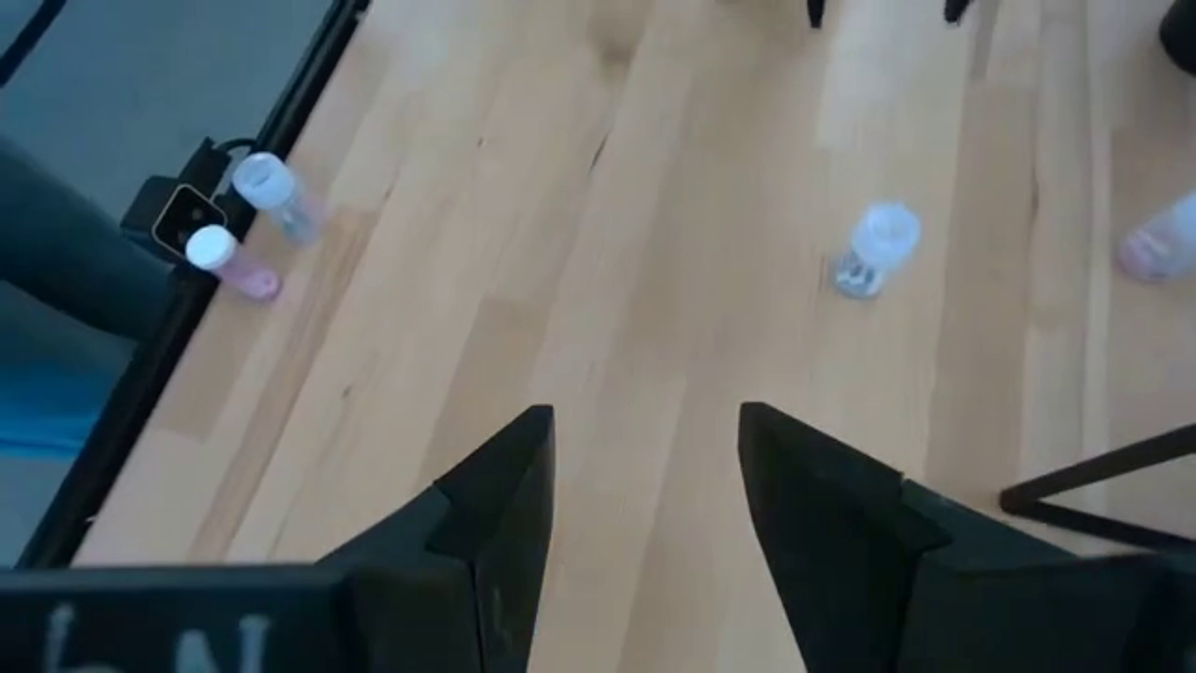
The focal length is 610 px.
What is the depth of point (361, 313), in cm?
40.3
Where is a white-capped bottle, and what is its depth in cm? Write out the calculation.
Location: (268, 184)
Edge pixels: (266, 211), (298, 180)
Size in the image = sqrt((298 - 266)**2 + (211 - 180)**2) = 45 px
Real size ~ 2.8 cm
Distance = focal length * real size / size in the image = 610 * 2.8 / 45 = 38.0 cm
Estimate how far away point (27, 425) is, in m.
0.838
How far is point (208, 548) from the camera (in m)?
0.356
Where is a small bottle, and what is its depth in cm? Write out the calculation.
Location: (217, 255)
Edge pixels: (190, 236), (279, 287)
Size in the image = sqrt((279 - 190)**2 + (287 - 236)**2) = 103 px
Real size ~ 6.3 cm
Distance = focal length * real size / size in the image = 610 * 6.3 / 103 = 37.3 cm
